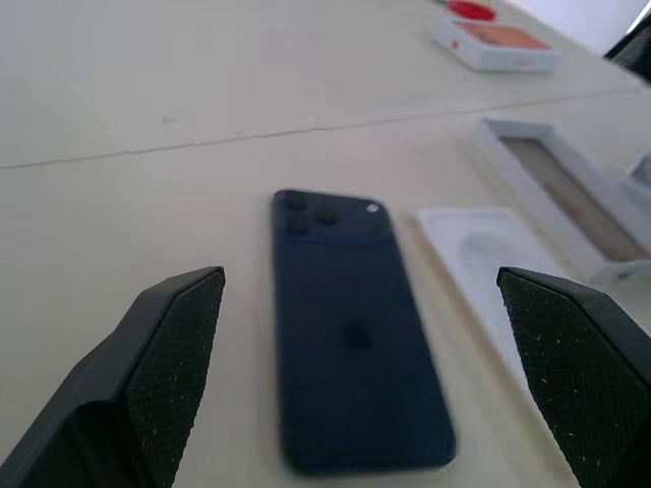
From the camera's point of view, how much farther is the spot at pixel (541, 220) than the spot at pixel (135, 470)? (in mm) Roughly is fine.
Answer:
242 millimeters
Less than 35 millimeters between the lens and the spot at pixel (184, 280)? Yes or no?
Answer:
No
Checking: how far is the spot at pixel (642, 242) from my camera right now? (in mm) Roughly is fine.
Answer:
328 millimeters
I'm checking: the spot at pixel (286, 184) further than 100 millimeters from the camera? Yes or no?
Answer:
Yes
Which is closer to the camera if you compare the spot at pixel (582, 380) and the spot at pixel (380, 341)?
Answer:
The spot at pixel (582, 380)
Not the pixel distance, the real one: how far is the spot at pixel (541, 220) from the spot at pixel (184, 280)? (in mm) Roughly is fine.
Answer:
292 millimeters
